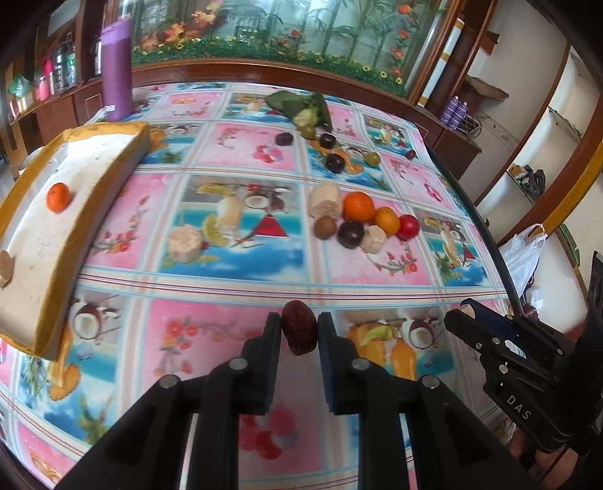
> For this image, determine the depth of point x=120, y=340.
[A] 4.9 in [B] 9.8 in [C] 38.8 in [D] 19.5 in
[A] 4.9 in
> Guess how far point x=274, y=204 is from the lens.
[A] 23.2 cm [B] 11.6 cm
[A] 23.2 cm
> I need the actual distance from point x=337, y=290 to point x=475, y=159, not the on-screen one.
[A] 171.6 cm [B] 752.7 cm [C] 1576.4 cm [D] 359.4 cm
[A] 171.6 cm
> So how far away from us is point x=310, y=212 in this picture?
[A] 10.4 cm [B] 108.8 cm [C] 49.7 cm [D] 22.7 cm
[D] 22.7 cm
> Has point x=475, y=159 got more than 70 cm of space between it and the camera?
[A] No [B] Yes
[B] Yes
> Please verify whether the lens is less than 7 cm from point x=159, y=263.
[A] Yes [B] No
[B] No
